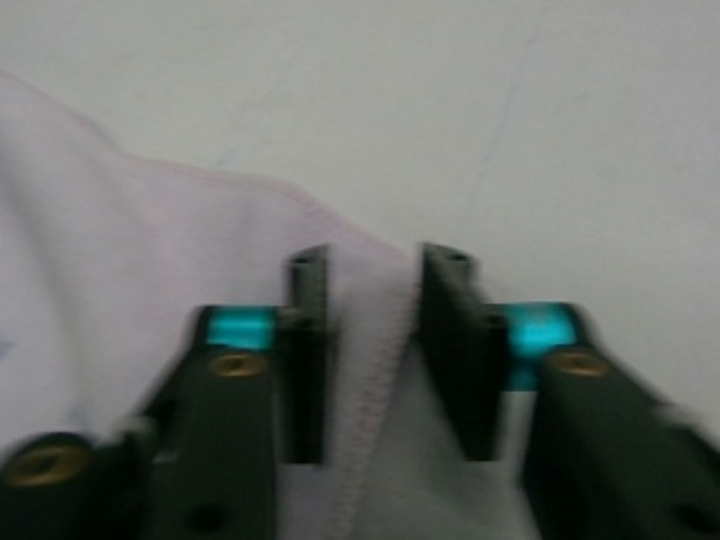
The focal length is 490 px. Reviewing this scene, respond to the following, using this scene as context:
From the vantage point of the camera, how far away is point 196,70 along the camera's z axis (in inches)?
6.61

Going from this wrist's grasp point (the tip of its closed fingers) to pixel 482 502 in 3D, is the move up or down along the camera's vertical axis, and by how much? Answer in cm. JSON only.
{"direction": "down", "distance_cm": 3.7}

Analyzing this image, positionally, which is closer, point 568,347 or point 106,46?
point 568,347

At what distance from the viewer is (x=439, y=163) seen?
134mm

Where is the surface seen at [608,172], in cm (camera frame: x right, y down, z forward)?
(6.2, -2.4, 12.6)

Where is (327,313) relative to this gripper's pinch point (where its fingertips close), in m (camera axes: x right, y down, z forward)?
(-0.006, 0.001, -0.029)

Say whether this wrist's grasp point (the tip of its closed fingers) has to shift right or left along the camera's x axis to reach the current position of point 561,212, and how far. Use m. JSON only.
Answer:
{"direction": "right", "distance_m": 0.048}

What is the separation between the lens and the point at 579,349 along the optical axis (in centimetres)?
7.1

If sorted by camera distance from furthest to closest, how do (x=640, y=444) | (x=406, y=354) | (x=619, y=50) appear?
(x=619, y=50) > (x=406, y=354) > (x=640, y=444)

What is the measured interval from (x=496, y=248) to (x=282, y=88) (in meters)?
0.09

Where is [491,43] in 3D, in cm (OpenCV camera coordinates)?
(4.1, -7.1, 15.5)

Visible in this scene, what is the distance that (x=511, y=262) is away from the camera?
0.12m

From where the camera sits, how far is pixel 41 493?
47 millimetres

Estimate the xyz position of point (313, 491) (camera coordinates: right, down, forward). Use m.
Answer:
(-0.009, 0.044, 0.096)

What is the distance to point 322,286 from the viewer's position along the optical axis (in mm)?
83

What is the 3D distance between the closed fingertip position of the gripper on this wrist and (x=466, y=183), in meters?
0.04

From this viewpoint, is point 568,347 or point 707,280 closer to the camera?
point 568,347

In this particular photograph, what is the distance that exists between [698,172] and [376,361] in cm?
9.4

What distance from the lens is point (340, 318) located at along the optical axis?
0.317 feet

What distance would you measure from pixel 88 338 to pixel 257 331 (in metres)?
0.07

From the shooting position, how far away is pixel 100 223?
0.14m

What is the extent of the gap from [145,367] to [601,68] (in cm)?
14.8

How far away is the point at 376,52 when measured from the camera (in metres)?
0.16

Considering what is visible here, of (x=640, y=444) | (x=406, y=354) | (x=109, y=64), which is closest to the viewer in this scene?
(x=640, y=444)

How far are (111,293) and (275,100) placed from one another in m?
0.08

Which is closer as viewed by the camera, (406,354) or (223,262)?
(406,354)

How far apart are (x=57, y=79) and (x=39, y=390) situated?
0.12m
